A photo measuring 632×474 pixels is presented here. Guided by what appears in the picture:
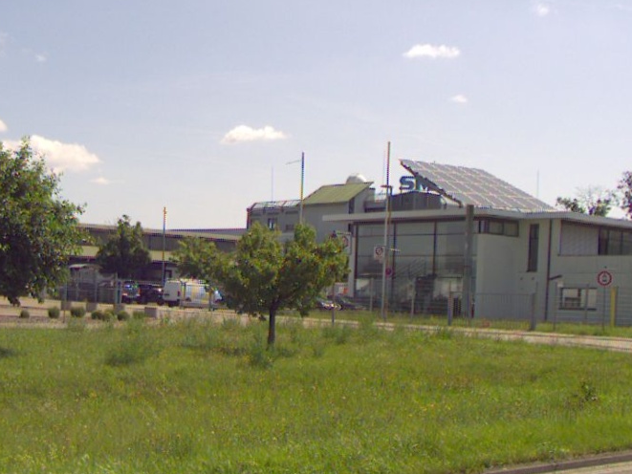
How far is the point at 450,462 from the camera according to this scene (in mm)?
8782

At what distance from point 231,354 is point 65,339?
3.63 meters

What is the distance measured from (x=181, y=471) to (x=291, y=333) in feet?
52.4

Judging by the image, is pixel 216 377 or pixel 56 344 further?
pixel 56 344

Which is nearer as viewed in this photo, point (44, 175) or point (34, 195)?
point (34, 195)

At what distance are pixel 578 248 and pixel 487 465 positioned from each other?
5630 centimetres

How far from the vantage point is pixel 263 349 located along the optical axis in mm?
18846

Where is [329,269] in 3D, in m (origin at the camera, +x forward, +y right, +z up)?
(22.51, 0.24, -0.73)

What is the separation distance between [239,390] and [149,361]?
1708 millimetres

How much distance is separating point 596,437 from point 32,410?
7.00 metres

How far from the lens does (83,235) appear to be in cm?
1834

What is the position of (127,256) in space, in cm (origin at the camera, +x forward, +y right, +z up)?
(7763, -1574, -147)

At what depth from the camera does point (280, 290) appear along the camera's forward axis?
74.1 feet

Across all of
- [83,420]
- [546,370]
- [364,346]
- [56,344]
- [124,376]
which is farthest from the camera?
[364,346]

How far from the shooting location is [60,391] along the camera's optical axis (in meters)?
14.2

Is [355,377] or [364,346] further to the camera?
[364,346]

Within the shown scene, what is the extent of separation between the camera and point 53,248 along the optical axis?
686 inches

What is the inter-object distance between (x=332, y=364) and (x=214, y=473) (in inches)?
489

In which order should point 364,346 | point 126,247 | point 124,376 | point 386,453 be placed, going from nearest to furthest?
point 386,453 → point 124,376 → point 364,346 → point 126,247

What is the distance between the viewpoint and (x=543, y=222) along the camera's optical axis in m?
65.0

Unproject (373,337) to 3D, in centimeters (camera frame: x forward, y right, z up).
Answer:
(2473, 138, -248)

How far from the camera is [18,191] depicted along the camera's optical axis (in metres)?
17.0

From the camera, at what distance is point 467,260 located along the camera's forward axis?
184 feet
